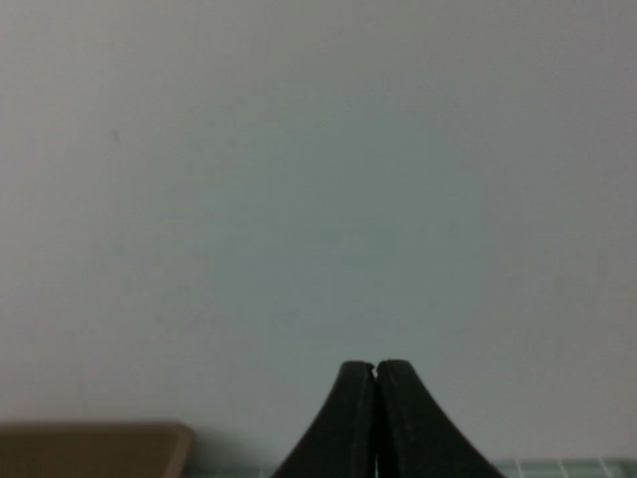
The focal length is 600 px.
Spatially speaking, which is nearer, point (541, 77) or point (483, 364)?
point (541, 77)

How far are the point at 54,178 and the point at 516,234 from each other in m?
0.196

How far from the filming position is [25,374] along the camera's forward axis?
29.3cm

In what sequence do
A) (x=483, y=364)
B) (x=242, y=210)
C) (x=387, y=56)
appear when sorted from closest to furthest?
(x=387, y=56), (x=242, y=210), (x=483, y=364)

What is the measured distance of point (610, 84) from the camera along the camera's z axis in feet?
0.777

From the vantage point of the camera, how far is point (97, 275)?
0.271 metres

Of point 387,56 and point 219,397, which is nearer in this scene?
point 387,56

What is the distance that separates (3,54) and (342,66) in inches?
5.08

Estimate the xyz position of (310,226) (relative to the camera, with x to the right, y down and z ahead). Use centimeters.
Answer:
(-0.4, -0.5, 26.0)

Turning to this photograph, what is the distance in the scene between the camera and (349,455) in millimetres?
79

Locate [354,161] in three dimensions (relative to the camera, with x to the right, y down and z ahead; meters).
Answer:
(0.015, -0.032, 0.249)

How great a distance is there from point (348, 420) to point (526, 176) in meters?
0.190

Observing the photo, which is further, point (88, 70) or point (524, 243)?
point (524, 243)

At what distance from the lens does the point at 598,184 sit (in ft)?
0.828

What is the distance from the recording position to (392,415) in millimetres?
91

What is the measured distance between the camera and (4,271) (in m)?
0.272

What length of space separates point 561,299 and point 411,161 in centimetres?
10.0

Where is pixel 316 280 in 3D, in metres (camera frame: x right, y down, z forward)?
(-0.001, 0.019, 0.270)

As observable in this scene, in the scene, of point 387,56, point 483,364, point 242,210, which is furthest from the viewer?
point 483,364

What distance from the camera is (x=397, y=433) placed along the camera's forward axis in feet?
0.277

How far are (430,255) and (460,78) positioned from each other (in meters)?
0.077

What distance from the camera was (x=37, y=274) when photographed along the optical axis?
10.69 inches

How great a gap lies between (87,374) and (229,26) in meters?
0.174
